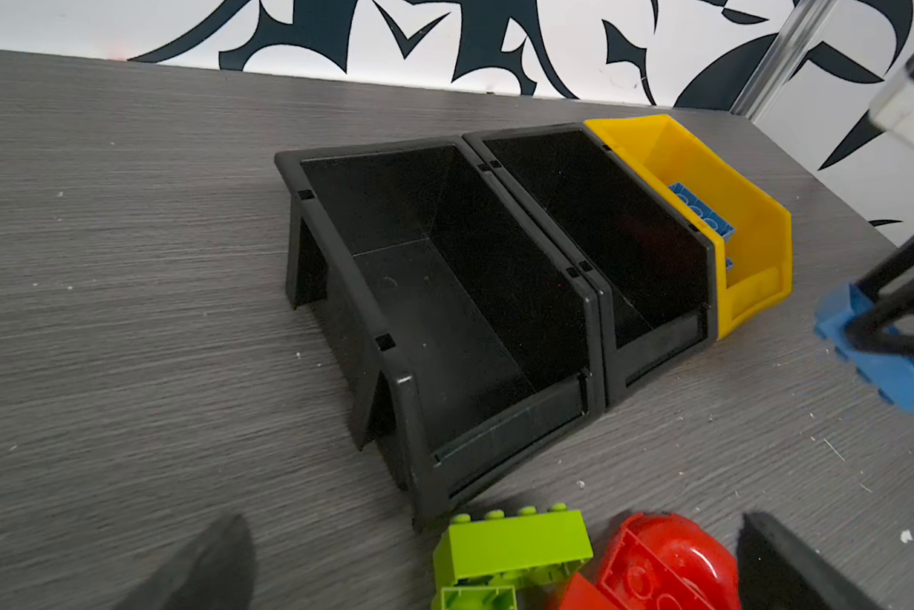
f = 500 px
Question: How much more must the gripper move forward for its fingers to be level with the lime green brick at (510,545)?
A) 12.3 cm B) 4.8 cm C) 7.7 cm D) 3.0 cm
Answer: C

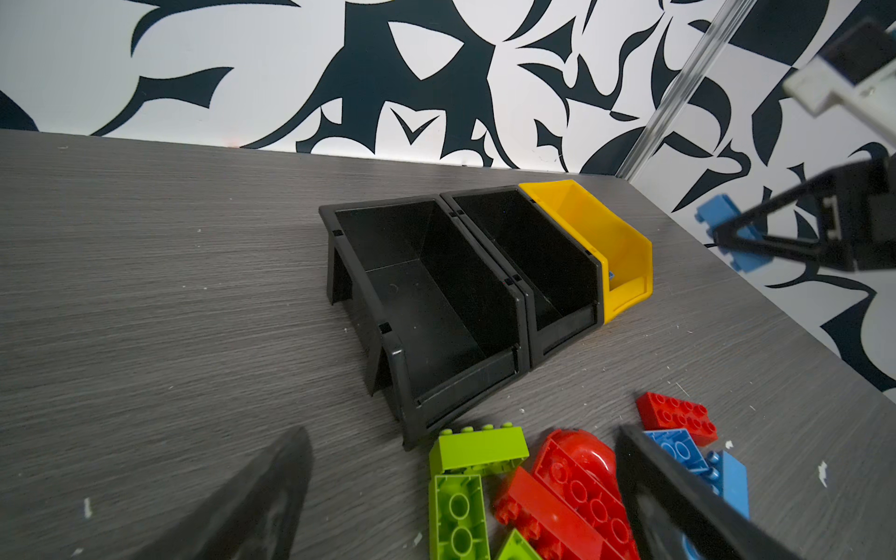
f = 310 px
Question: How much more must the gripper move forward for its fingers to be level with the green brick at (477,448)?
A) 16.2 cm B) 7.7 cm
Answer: B

